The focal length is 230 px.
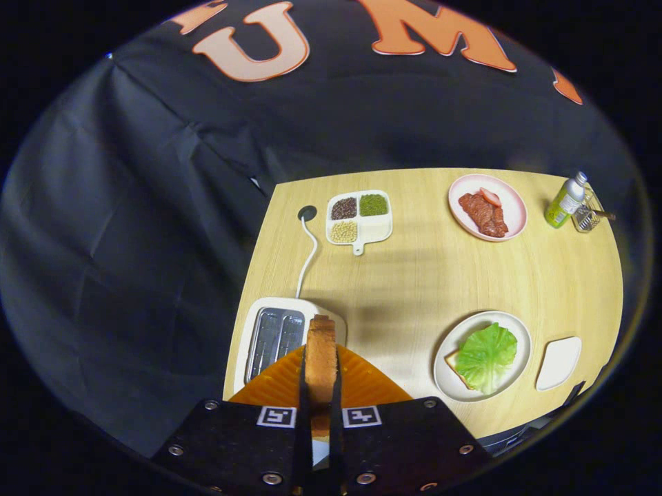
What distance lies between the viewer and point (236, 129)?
0.65 meters

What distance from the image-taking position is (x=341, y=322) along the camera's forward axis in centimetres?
40.5

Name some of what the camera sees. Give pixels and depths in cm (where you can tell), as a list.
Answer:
- white toaster (274,334): 29.3 cm
- small white tray (558,362)
- glass holder (587,217)
- wooden table (426,275): 42.2 cm
- leafy greens (487,356): 27.5 cm
- white plate (452,342): 32.7 cm

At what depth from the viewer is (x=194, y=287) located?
0.74 m

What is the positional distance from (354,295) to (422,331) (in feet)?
0.53

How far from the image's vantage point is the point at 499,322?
0.31 m

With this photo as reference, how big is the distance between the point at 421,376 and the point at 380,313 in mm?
164

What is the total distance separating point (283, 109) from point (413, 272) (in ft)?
2.07

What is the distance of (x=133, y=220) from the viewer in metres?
0.52

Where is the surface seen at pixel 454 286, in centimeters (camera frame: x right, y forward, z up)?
(24.3, 39.4, -8.3)

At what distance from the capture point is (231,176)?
2.597 ft

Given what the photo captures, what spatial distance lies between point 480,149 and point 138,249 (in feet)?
3.62

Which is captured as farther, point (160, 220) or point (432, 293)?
point (160, 220)

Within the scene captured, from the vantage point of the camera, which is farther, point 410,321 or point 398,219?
point 398,219

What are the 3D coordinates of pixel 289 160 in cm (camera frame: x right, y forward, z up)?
(-15.6, 80.0, 38.5)

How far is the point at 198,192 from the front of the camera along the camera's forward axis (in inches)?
28.48

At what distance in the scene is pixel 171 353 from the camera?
577 millimetres

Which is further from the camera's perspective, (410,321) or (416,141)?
(416,141)
